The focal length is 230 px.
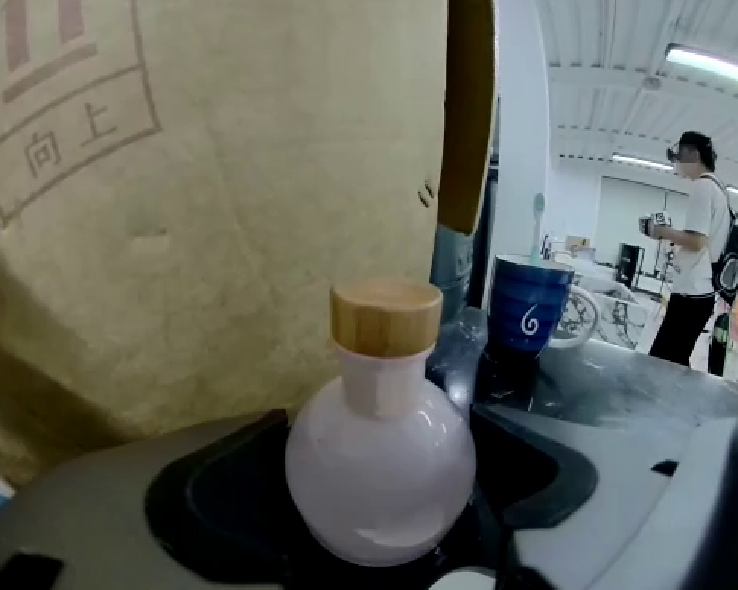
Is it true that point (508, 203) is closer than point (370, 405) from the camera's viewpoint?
No

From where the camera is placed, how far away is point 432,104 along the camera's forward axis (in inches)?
3.80

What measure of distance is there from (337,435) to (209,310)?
6.2cm

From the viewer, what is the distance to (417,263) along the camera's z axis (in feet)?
0.523

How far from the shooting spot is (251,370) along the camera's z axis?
0.319 feet

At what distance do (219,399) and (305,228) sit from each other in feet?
0.277

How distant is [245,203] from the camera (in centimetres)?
6.7

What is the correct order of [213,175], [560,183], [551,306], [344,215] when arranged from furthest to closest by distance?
1. [560,183]
2. [551,306]
3. [344,215]
4. [213,175]

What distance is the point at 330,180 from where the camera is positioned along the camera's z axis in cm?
8.4

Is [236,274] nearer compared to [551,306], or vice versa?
[236,274]

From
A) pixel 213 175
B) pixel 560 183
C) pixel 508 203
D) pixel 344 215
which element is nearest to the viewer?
pixel 213 175

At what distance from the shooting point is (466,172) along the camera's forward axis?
19.6 centimetres

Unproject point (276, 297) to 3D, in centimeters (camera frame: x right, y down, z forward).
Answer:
(-3.8, 0.1, 9.1)

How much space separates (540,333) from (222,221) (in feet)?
0.772

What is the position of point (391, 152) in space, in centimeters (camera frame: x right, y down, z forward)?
(1.0, -6.6, 9.7)

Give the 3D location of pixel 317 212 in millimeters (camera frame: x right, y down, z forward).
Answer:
(-20, -33, 87)

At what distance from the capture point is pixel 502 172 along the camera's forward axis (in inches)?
39.28

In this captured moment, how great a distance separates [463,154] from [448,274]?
27.03 inches

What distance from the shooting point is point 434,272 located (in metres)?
0.793

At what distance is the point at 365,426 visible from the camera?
0.232ft

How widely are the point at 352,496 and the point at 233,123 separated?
124 millimetres

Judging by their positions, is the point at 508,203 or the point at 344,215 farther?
the point at 508,203

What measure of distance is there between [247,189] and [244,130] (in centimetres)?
1.8
